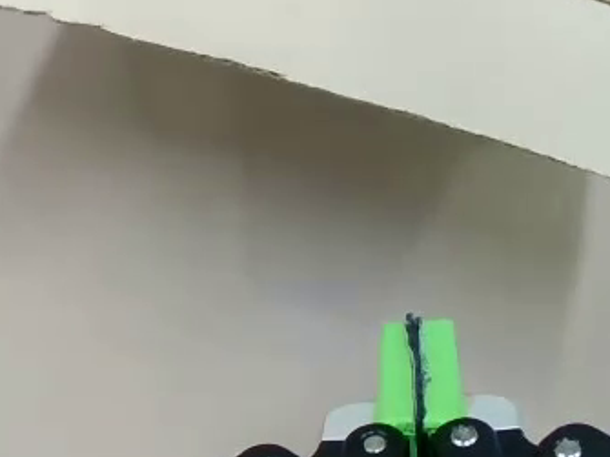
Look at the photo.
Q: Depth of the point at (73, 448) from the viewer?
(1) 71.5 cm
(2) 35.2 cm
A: 2
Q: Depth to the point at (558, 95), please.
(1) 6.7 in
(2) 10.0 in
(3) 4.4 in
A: 2
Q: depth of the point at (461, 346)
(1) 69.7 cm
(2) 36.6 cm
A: 2
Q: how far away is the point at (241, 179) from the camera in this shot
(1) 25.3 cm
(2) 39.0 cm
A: 2
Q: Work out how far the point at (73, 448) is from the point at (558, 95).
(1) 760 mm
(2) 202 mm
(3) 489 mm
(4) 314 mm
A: 4
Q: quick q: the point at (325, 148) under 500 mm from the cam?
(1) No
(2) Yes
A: 2
